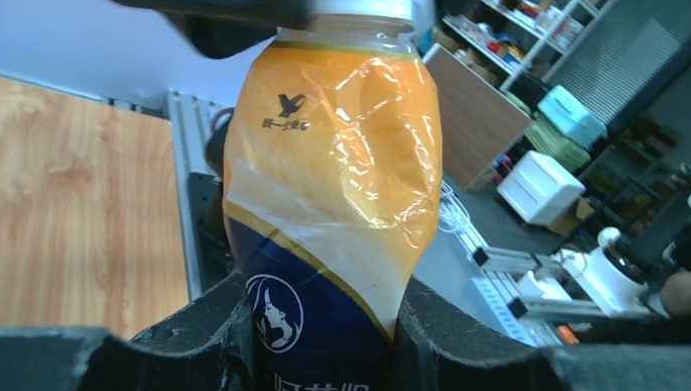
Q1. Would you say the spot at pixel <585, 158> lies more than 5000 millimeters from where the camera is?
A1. no

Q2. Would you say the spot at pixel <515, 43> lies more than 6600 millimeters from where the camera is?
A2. no

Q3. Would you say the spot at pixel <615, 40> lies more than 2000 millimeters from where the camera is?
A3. yes

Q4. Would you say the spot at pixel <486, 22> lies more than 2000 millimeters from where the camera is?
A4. yes

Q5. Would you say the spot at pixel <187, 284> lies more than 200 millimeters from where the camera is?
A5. yes

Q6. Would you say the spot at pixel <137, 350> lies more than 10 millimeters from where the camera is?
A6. yes

